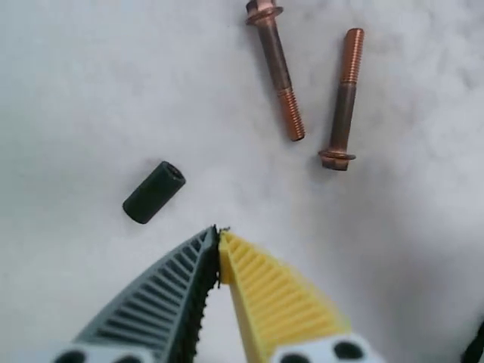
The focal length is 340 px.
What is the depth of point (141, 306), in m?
0.09
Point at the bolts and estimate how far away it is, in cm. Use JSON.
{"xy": [275, 67], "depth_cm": 18.8}
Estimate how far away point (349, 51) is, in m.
0.19
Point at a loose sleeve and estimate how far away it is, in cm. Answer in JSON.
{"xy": [153, 193], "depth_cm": 19.3}
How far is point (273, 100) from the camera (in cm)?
19.9
